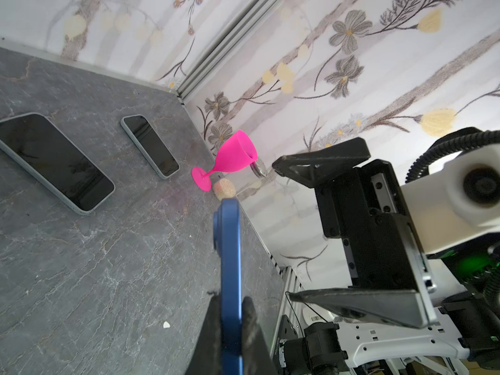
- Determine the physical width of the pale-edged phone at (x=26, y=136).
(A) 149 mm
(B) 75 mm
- (B) 75 mm
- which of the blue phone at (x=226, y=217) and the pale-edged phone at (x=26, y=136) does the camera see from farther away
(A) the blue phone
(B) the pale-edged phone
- (B) the pale-edged phone
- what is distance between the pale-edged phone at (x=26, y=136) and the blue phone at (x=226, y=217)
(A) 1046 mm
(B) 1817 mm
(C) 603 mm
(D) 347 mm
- (D) 347 mm
